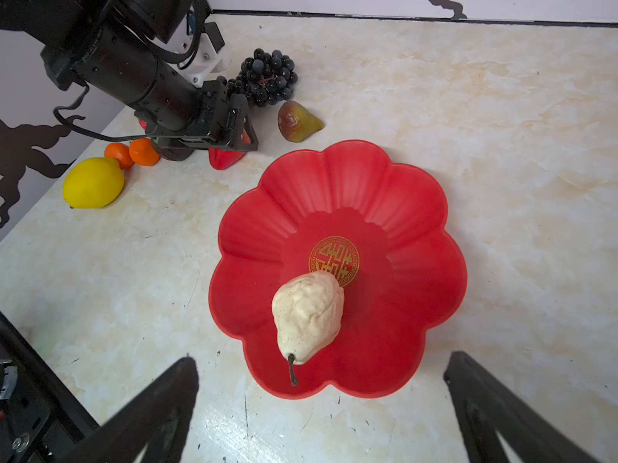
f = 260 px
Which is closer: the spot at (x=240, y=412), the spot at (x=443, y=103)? The spot at (x=240, y=412).
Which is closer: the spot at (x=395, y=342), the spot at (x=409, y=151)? The spot at (x=395, y=342).
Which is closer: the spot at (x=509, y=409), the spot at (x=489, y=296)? The spot at (x=509, y=409).
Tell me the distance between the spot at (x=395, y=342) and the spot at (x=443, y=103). ~31.5 cm.
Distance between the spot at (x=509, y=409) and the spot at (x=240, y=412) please ~26.9 cm.
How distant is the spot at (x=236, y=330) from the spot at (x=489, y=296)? ~24.9 cm.
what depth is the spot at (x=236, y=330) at ~25.5 cm.
